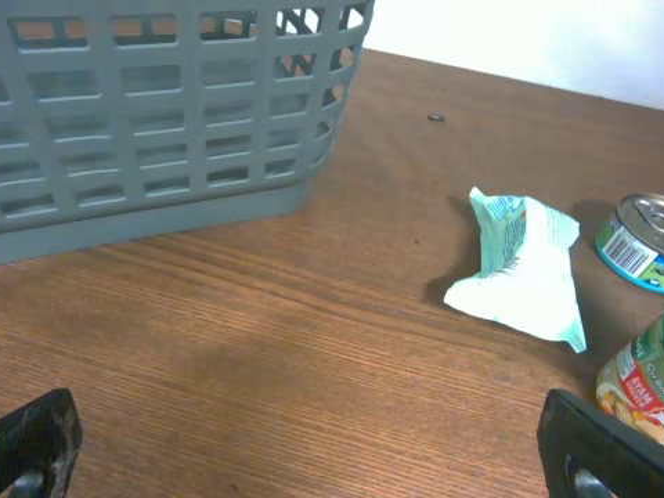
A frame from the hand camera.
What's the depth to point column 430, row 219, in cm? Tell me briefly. From the viewpoint of this photo, point column 430, row 219 is 35.5 centimeters away.
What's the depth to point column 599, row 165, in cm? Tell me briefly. From the viewpoint of this photo, point column 599, row 165 is 44.7 centimeters away.
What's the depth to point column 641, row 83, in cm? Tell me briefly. From the viewpoint of this photo, point column 641, row 83 is 54.5 centimeters away.
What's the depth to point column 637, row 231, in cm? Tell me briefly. From the viewpoint of this photo, point column 637, row 231 is 32.8 centimeters away.
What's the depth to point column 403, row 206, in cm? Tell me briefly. From the viewpoint of this photo, point column 403, row 206 is 36.1 centimeters away.
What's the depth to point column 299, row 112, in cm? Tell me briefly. From the viewpoint of this photo, point column 299, row 112 is 25.9 centimeters away.
